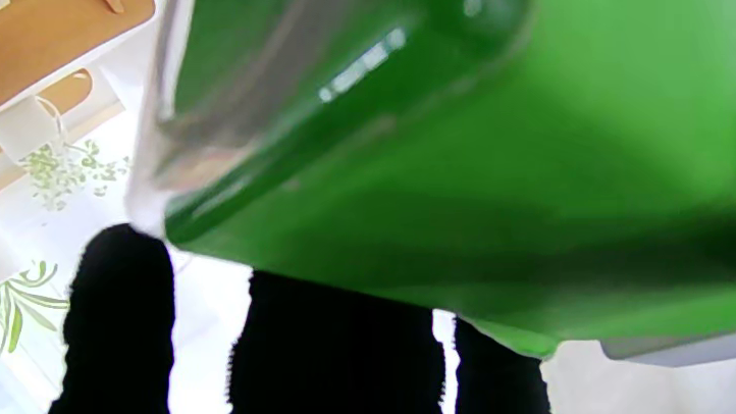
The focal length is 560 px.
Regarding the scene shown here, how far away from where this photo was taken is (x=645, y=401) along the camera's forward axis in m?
0.722

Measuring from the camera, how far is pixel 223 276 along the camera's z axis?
0.464 metres

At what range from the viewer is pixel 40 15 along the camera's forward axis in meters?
0.430

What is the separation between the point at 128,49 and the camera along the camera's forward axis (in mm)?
444

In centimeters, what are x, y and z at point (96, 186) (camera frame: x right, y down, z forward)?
(-21.1, -1.6, 43.9)

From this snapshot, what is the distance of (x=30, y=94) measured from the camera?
428mm

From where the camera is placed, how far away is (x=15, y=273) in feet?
1.406

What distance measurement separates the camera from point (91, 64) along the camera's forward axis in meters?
0.438

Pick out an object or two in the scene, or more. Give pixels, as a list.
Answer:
- container (500, 103)

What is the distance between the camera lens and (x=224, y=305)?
0.466 metres
